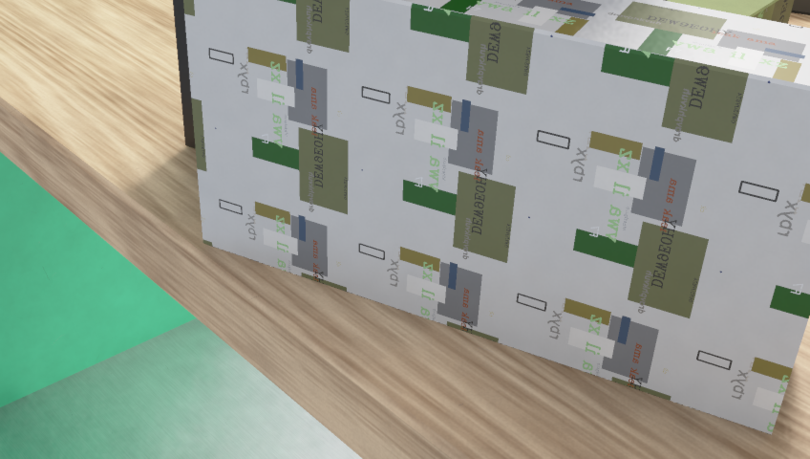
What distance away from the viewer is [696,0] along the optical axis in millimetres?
461

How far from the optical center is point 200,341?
60.18 inches

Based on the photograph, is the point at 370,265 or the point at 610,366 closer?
the point at 610,366

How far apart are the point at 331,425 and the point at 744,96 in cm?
14.9

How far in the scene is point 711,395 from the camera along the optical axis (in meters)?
0.263

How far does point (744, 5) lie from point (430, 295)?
255mm

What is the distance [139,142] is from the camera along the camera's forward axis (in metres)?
0.386

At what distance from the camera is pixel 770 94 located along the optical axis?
0.718 ft

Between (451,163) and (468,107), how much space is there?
0.018 metres

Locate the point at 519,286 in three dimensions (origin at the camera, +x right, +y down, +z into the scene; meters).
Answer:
(0.032, 0.016, 0.275)

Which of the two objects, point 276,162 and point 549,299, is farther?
point 276,162

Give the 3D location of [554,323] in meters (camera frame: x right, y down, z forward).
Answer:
(0.041, 0.026, 0.275)

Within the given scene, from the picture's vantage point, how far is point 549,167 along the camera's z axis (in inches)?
9.96

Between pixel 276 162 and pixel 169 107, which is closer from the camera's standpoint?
pixel 276 162

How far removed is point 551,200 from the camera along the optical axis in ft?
0.844

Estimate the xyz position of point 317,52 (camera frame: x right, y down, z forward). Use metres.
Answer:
(-0.024, -0.048, 0.269)

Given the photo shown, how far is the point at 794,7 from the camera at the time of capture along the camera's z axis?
21.26 inches

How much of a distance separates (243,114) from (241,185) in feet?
0.081

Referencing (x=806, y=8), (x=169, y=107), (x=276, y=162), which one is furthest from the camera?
(x=806, y=8)

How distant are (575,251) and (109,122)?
21.9cm

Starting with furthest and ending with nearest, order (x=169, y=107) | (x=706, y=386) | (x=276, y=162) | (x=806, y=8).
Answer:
(x=806, y=8), (x=169, y=107), (x=276, y=162), (x=706, y=386)

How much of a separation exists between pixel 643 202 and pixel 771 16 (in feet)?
0.877

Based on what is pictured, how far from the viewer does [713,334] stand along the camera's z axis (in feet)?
0.832
